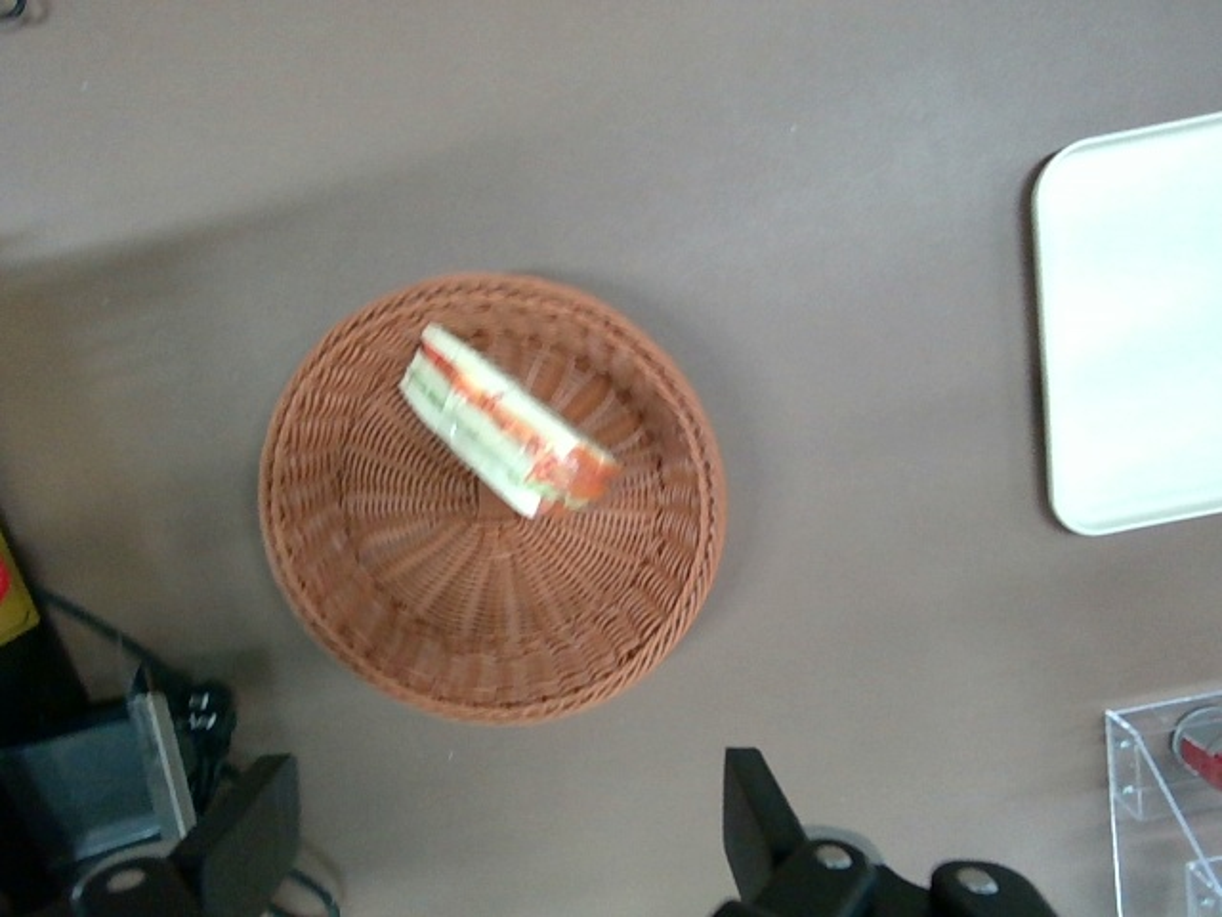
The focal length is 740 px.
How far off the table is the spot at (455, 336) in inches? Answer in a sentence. Relative to the table, the height of the spot at (455, 336) is 1.4 inches.
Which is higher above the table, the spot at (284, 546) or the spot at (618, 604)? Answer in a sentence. Of the spot at (284, 546) and the spot at (618, 604), the spot at (284, 546) is higher.
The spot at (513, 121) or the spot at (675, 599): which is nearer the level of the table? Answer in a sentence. The one that's lower is the spot at (513, 121).
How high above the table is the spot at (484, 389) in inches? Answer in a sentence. The spot at (484, 389) is 3.1 inches above the table.
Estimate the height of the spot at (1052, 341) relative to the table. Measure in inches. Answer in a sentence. The spot at (1052, 341) is 0.0 inches above the table.
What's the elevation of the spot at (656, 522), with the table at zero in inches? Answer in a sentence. The spot at (656, 522) is 1.1 inches above the table.
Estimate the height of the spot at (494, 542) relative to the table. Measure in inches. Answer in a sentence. The spot at (494, 542) is 0.8 inches above the table.
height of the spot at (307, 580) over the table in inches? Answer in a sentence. Measured up from the table, the spot at (307, 580) is at 2.1 inches.
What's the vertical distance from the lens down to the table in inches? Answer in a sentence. The lens's height over the table is 19.6 inches.
